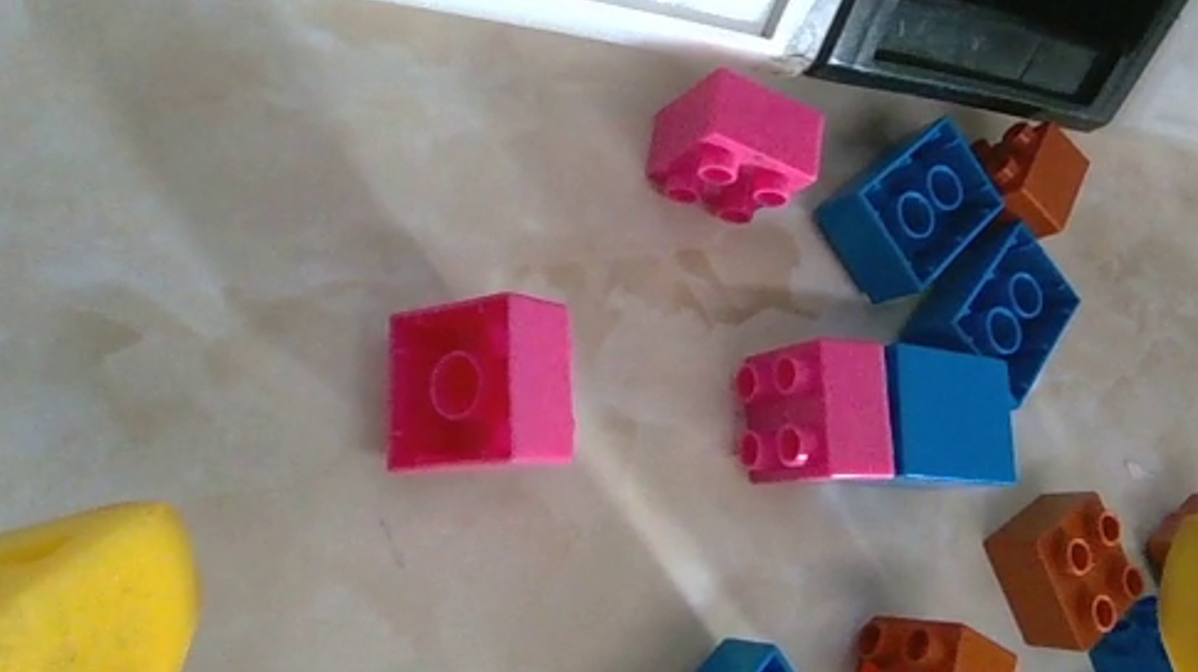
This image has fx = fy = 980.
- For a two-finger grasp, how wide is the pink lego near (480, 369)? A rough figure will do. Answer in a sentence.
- From the image, the width of the pink lego near (480, 369) is estimated at 36 millimetres.
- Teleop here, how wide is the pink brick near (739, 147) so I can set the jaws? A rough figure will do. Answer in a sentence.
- A gripper closing on the pink brick near (739, 147) needs an opening of about 42 millimetres.
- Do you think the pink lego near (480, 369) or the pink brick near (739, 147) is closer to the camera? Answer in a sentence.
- Comparing how far the pink lego near (480, 369) and the pink brick near (739, 147) are from the camera, the nearer is the pink lego.
